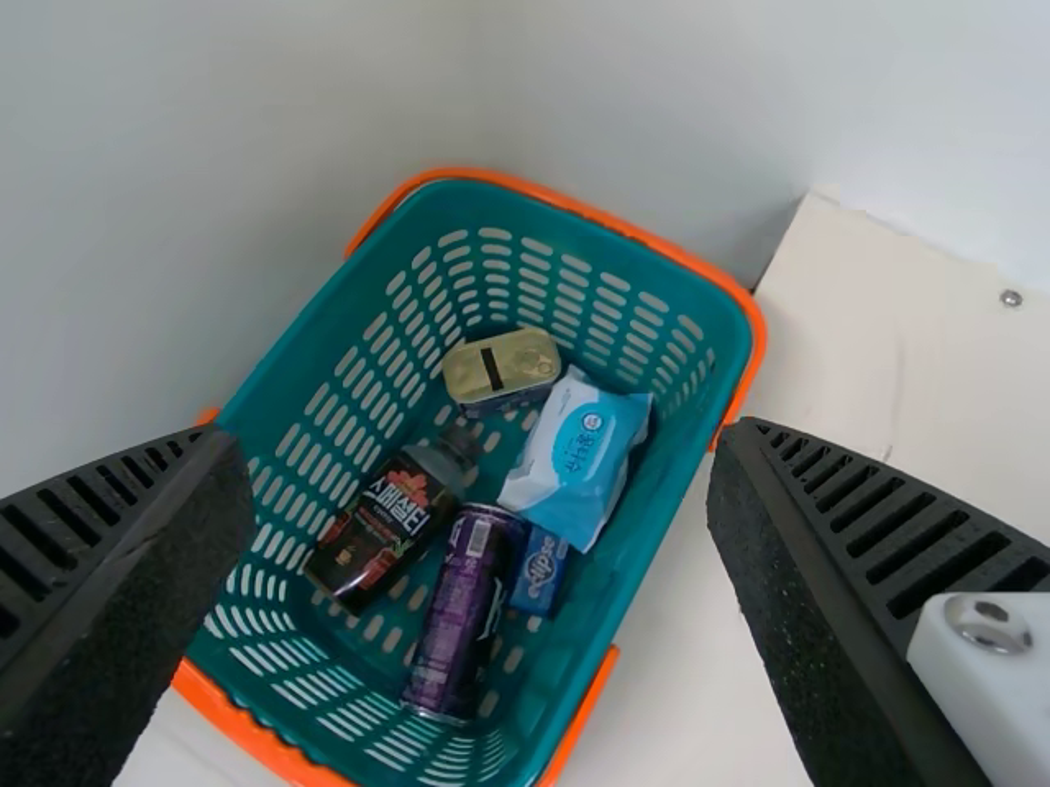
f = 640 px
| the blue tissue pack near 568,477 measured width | 86 millimetres |
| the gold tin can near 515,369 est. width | 65 millimetres |
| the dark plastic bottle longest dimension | 174 millimetres |
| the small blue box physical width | 33 millimetres |
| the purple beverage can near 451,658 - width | 51 millimetres |
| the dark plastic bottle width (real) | 68 millimetres |
